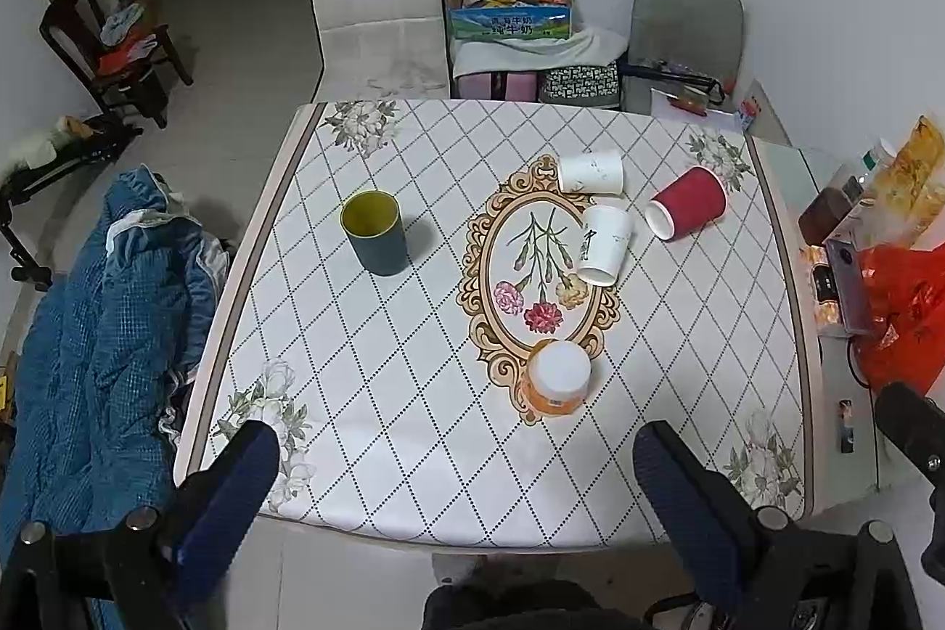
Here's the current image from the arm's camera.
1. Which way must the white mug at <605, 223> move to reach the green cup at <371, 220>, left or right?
Left.
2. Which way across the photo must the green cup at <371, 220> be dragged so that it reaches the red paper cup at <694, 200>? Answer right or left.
Right.
